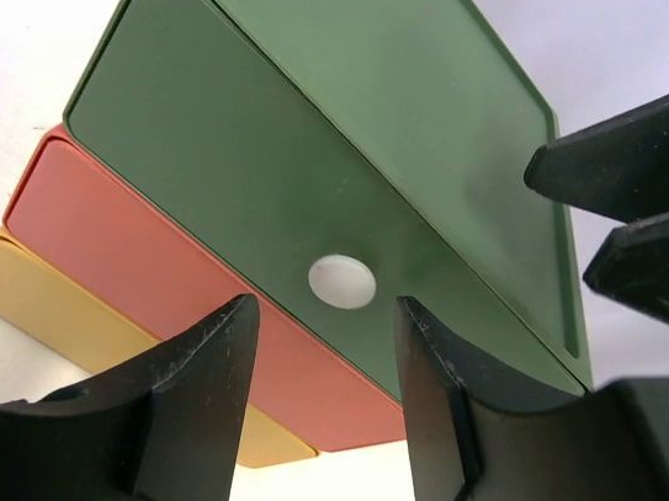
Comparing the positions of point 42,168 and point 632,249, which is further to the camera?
point 42,168

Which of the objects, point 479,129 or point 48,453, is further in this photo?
point 479,129

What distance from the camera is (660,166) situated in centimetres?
13.1

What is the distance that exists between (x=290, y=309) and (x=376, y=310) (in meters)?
0.03

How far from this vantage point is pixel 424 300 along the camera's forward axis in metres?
0.15

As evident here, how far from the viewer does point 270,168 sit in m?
0.14

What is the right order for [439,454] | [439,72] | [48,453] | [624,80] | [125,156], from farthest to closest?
[624,80]
[439,72]
[125,156]
[439,454]
[48,453]

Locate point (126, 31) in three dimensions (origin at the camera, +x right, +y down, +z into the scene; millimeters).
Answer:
(-51, -54, 119)

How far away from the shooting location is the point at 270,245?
156mm

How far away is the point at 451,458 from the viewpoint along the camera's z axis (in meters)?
0.07

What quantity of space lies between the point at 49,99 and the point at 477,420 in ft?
1.11

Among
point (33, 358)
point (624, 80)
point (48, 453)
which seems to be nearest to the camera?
point (48, 453)

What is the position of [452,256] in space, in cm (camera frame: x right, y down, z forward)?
(3.4, 0.2, 13.9)

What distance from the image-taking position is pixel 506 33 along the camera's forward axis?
41.6 centimetres

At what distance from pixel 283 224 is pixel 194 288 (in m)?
0.06

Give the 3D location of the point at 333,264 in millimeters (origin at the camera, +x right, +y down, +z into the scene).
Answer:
(0, 4, 150)

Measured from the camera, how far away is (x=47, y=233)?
18.6cm

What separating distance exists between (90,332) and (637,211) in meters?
0.23

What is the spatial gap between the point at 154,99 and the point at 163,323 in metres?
0.11

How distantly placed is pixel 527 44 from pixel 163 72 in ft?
1.28

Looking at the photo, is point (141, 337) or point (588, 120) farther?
point (588, 120)

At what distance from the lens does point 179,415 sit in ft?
0.27

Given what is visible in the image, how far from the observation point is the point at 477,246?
0.496 feet
